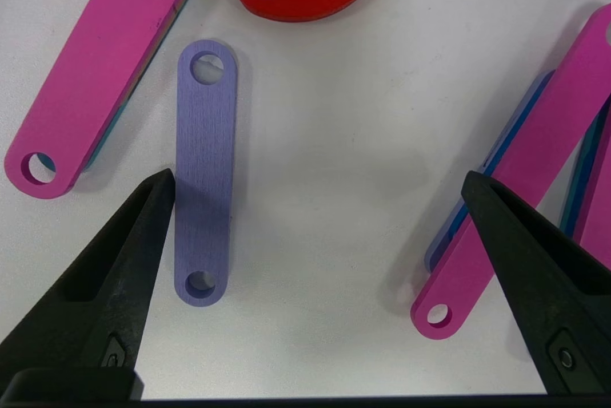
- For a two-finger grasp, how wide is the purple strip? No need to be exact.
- 18 mm
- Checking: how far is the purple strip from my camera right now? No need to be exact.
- 120 mm
